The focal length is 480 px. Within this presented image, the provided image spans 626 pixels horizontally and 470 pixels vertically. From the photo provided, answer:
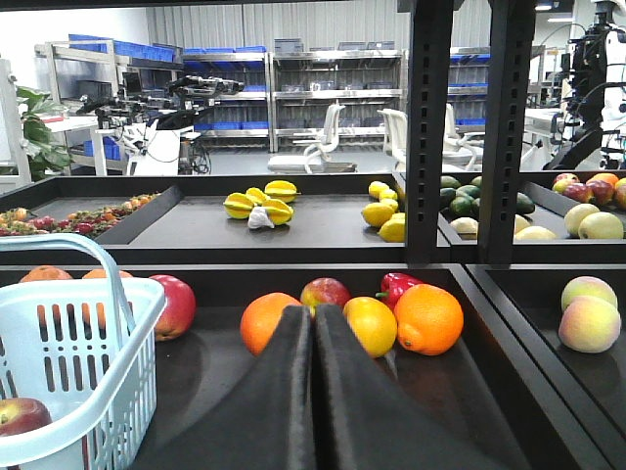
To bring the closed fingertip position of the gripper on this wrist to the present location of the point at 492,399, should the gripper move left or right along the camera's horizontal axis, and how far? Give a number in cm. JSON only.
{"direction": "right", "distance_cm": 20.8}

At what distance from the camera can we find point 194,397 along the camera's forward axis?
0.595m

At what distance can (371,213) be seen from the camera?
1245mm

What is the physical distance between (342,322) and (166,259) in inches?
34.50

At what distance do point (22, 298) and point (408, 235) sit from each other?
1.887 ft

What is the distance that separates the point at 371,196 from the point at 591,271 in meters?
0.858

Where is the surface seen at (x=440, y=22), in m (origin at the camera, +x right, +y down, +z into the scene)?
(0.187, -0.318, 0.743)

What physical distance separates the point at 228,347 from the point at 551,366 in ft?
1.376

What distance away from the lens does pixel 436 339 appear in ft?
2.144

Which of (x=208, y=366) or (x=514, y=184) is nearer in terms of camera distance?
(x=208, y=366)

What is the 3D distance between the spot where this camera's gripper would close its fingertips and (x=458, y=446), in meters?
0.058

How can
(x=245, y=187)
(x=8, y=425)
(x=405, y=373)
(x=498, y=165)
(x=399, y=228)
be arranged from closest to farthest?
(x=8, y=425)
(x=405, y=373)
(x=498, y=165)
(x=399, y=228)
(x=245, y=187)

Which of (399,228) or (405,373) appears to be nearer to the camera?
(405,373)

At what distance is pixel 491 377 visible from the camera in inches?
23.80

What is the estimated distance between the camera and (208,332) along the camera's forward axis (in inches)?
29.30

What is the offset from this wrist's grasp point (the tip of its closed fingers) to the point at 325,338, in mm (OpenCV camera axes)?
(1, -8, -22)

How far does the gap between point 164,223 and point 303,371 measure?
1.331 meters

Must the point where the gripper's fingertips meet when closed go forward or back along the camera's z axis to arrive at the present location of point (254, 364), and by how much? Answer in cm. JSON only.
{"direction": "back", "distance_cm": 3.4}

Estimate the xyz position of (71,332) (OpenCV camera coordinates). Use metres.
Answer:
(-0.290, 0.121, 0.573)

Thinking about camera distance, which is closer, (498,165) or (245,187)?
(498,165)

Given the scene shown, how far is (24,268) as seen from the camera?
83.3 centimetres

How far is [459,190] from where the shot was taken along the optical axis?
1401 mm

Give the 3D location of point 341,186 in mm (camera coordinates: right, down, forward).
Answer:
(80, -143, 1623)

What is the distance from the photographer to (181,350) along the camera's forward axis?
695mm

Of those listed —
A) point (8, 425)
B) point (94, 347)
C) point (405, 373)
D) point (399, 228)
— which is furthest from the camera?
point (399, 228)

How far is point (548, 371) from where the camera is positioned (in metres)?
0.531

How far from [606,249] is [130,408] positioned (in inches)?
33.40
